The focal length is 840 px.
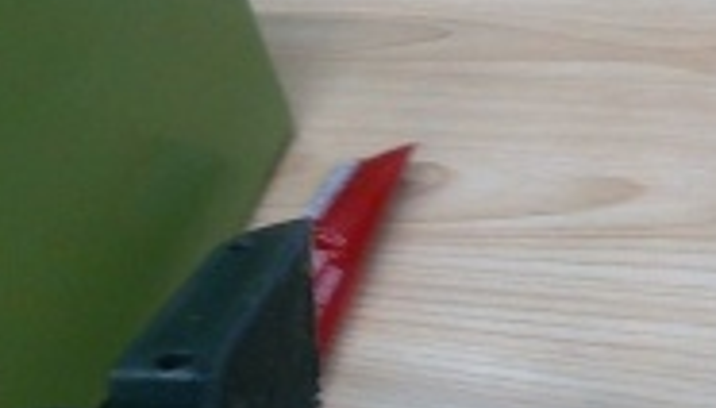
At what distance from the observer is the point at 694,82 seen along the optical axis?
0.226m

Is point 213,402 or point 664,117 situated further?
point 664,117

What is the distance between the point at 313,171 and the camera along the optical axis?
0.236 m

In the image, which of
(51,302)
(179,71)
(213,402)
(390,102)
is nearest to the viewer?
(213,402)

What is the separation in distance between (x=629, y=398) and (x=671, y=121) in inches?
3.42

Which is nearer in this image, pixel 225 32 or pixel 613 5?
pixel 225 32

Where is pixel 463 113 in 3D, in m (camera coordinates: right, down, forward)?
(0.031, -0.026, 0.239)

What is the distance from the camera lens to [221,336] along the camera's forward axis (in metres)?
0.077

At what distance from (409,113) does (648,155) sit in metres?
0.070

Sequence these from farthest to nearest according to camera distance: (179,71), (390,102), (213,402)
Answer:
(390,102)
(179,71)
(213,402)

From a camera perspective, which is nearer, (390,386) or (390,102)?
(390,386)

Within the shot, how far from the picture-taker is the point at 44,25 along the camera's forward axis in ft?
0.510

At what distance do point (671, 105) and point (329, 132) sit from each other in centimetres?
9.7

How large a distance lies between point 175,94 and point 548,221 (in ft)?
0.301

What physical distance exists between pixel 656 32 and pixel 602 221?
79mm

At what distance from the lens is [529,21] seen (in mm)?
263

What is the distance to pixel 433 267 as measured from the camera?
7.93 inches

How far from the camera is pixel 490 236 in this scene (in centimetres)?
20.4

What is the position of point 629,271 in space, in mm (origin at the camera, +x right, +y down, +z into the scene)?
(63, 15, 186)

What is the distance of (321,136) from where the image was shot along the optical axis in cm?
24.7

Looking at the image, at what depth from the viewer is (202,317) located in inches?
3.19

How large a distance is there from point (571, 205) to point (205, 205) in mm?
89

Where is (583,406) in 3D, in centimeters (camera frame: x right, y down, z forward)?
(4.6, 4.2, 16.5)
